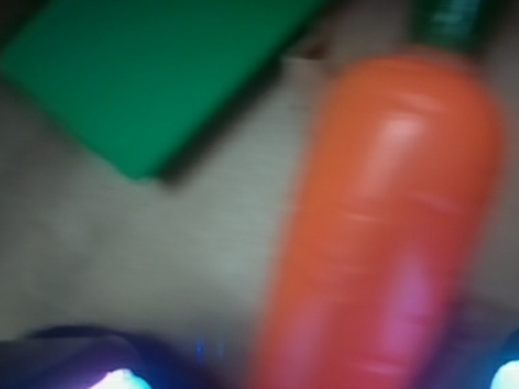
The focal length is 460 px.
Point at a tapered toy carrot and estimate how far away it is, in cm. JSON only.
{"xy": [376, 289], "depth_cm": 6.4}
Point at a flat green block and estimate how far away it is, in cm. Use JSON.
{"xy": [184, 19], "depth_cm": 7.3}
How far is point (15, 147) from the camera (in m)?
0.086
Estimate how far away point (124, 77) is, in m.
0.073
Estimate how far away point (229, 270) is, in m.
0.087
